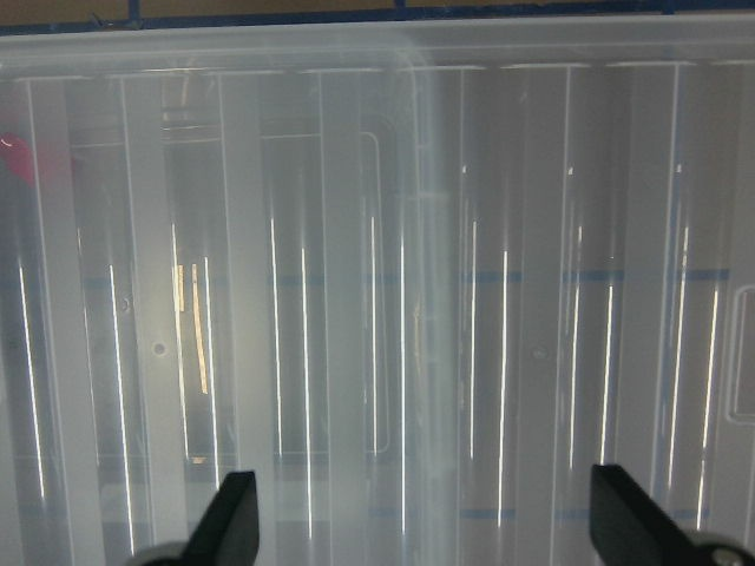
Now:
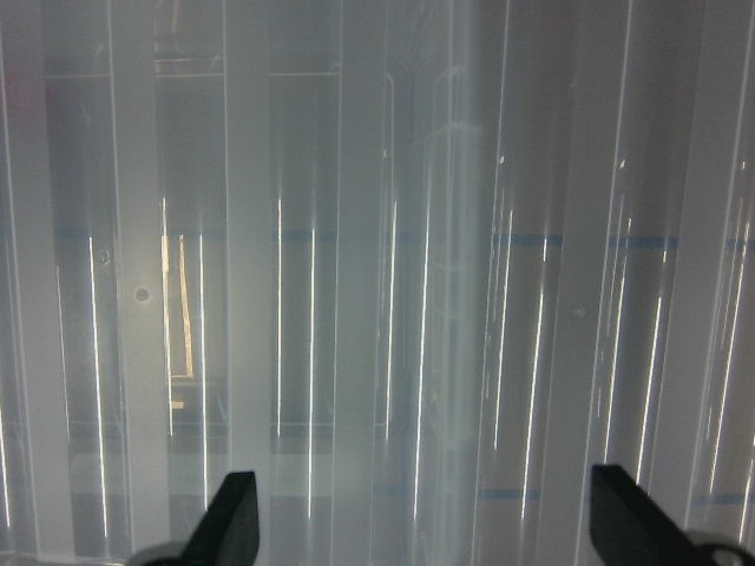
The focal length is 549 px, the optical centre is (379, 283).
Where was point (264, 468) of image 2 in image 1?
[270, 495]
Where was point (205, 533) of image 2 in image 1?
on the gripper
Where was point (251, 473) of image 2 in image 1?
on the gripper
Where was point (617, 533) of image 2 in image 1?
on the gripper
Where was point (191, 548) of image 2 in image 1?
on the gripper
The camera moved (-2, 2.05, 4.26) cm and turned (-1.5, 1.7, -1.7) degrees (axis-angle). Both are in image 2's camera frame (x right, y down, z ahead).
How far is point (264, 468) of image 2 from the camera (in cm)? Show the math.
In image 1: (270, 495)
Lens distortion: small
With the camera's turn undone = (270, 495) rotated by (1.5, -1.7, 1.7) degrees = (248, 476)
Parallax in x = 248 - 264 = -16 px
Pixels from centre = 248 - 379 = -131 px
Depth = (focal length * move right - pixels from centre * move ahead) / parallax = (549 * (-2) - (-131) * 4.26) / (-16) = (-1098 - (-558.06)) / (-16) = -539.94 / (-16) = 33.7 cm
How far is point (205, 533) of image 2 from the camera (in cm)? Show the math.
In image 1: it moves with the camera, so can't triangulate
Depth: about 11.4 cm
